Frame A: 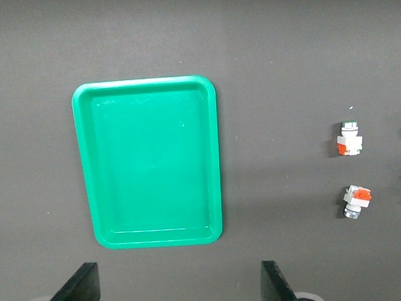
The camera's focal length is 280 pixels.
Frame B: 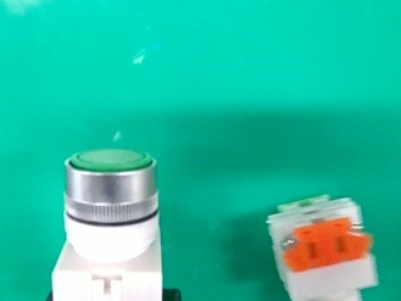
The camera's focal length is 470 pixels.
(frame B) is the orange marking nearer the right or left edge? Right.
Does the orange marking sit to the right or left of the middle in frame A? Right.
